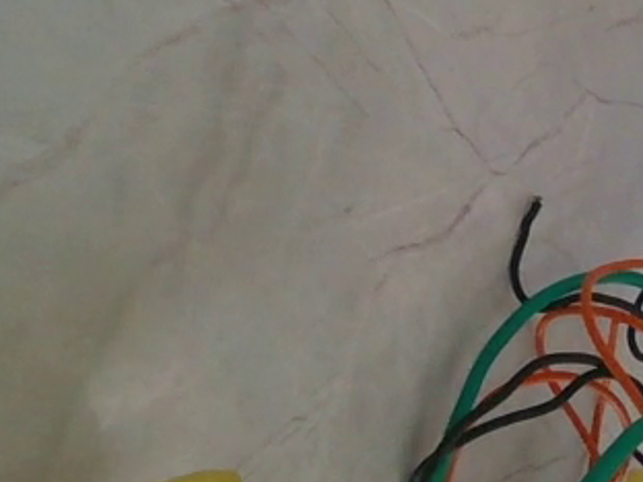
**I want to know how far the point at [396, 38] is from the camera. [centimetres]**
About 12.4 cm

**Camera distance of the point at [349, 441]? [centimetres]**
About 13.3 cm

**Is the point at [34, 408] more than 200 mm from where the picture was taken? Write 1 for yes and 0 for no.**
0

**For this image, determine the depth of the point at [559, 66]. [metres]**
About 0.156 m

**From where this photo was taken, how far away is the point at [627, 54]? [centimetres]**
About 17.4 cm

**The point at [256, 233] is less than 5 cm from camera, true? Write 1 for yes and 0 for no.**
0

